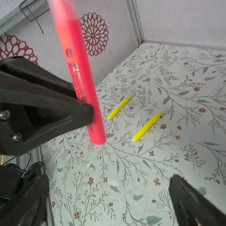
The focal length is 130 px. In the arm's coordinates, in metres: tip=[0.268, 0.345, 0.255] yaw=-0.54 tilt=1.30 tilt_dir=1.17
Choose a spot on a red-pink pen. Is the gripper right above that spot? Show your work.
Red-pink pen: pixel (81, 78)
Spot straight below the gripper: (162, 221)
Error right in the image ≈ 0.007 m, after correcting for the viewing angle (in raw pixels, the point is left of the landing spot)
Error up in the image ≈ 0.044 m
Image right, in the arm's axes = (cos(yaw), sin(yaw)) = (cos(-0.54), sin(-0.54)) = (0.858, -0.514)
Image up, in the arm's axes = (-sin(yaw), cos(yaw)) = (0.514, 0.858)
Move = error right × image right + error up × image up = 0.007 × (0.858, -0.514) + 0.044 × (0.514, 0.858) = (0.029, 0.034) m
Goal = tip + move = (0.268, 0.345) + (0.029, 0.034) = (0.297, 0.379) m
Distance to move = √(0.029² + 0.034²) = 0.045 m
Lined up (within 0.02 m)? 0.045 ≥ 0.02, so no
